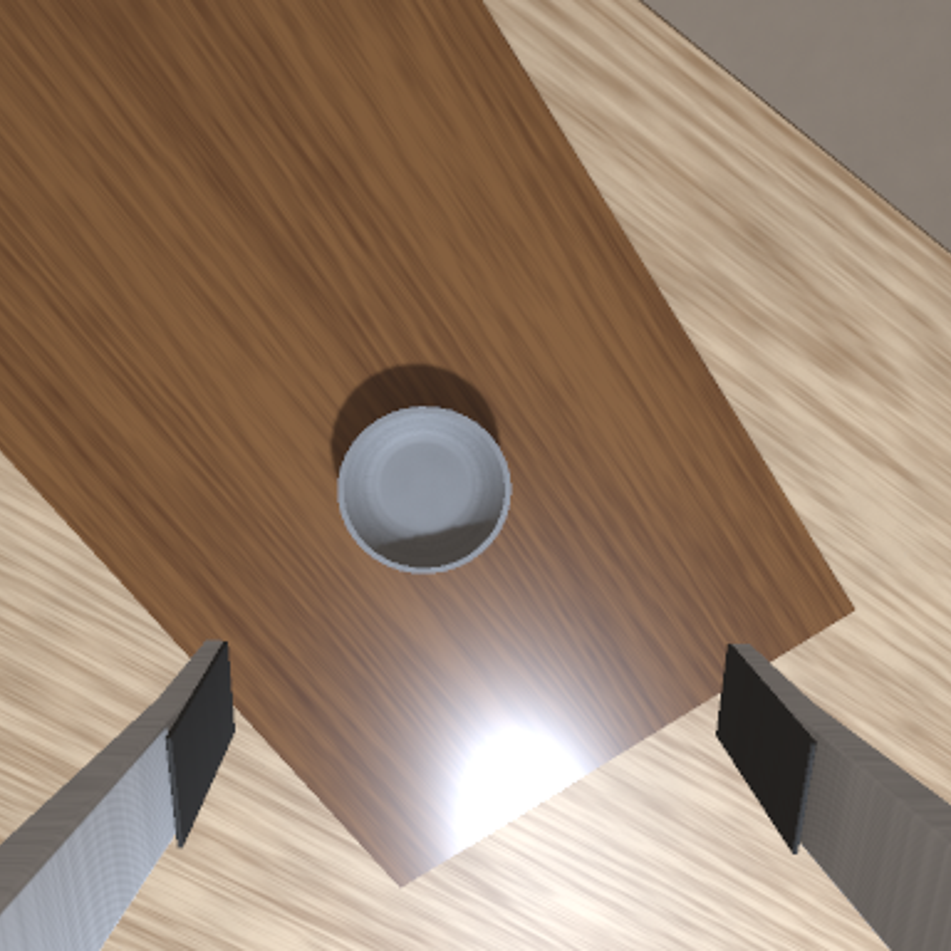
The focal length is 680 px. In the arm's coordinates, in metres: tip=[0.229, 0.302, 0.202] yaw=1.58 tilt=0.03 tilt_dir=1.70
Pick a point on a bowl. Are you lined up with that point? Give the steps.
Bowl: pixel (424, 489)
Going straight down, the gripper lands at: (439, 470)
Gap right in the image ≈ -0.008 m
Gap up in the image ≈ -0.010 m
Image right, in the arm's axes = (cos(yaw), sin(yaw)) = (cos(1.58), sin(1.58)) = (-0.009, 1.000)
Image up, in the arm's axes = (-sin(yaw), cos(yaw)) = (-1.000, -0.009)
Move = gap right × image right + gap up × image up = -0.008 × (-0.009, 1.000) + (-0.010) × (-1.000, -0.009) = (0.010, -0.008) m
Target = tip + move = (0.229, 0.302) + (0.010, -0.008) = (0.239, 0.294) m
Distance to move = √(0.010² + (-0.008)²) = 0.013 m
Lined up (within 0.02 m)? 0.013 < 0.02, so yes
